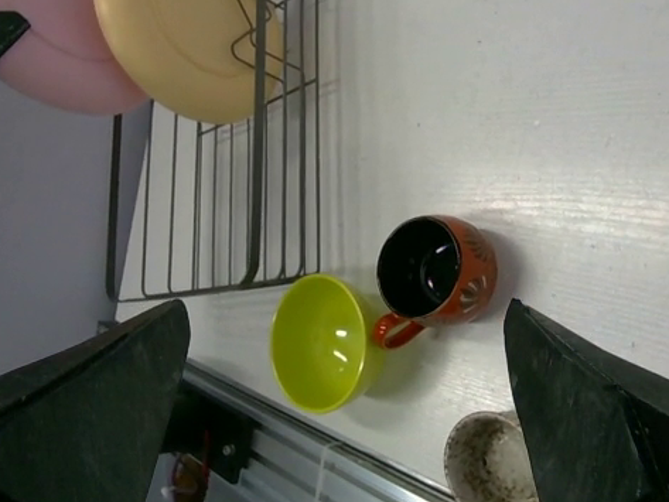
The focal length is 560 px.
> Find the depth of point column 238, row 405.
60 cm or so.
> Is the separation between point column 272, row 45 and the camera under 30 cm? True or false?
False
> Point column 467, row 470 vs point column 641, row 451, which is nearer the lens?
Point column 641, row 451 is nearer the lens.
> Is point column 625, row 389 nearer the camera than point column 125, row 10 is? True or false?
True
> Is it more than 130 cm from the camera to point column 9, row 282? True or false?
False
